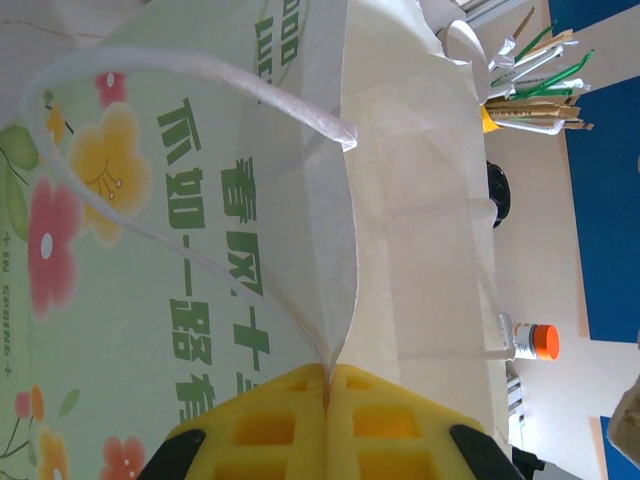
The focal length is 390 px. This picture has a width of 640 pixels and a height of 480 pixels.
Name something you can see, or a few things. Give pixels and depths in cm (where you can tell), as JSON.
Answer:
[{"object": "black lid", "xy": [497, 192]}, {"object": "orange-capped bottle", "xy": [535, 342], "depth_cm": 59.0}, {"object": "holder", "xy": [466, 57]}]

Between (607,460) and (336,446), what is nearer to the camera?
(336,446)

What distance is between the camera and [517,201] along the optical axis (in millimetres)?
741

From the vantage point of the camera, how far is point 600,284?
644 mm

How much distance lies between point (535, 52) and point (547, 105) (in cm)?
9.4

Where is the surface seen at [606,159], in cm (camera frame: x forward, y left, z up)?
(63.7, -46.8, 13.1)

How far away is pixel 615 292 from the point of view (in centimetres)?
62.8

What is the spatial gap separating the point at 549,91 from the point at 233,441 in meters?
0.618

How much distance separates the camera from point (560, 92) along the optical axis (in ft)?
1.739

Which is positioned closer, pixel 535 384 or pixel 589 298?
pixel 589 298

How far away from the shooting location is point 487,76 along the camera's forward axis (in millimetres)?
421

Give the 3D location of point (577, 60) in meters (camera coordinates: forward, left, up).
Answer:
(0.670, -0.442, 0.308)

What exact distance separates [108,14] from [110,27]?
0.036 ft

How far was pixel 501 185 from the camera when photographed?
19.24 inches

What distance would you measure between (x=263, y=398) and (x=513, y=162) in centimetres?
79.3

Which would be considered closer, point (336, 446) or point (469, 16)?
point (336, 446)

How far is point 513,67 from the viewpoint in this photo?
50.0 centimetres

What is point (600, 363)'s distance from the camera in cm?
64.5
